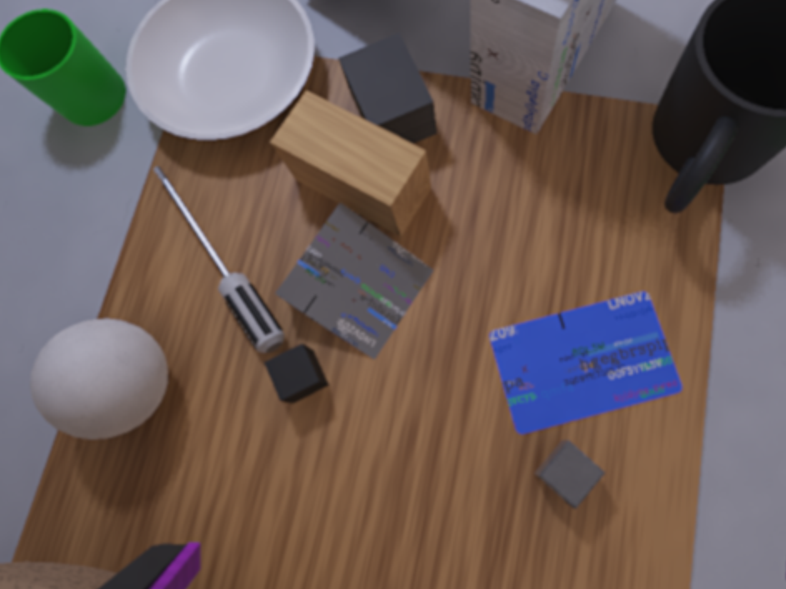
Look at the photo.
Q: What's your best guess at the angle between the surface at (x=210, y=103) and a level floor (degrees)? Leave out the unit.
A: 1
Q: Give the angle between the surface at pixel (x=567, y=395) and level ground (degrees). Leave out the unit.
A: 0
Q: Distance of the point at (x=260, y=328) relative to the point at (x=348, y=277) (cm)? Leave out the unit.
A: 5.1
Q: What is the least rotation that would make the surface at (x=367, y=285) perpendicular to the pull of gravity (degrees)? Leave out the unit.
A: 24
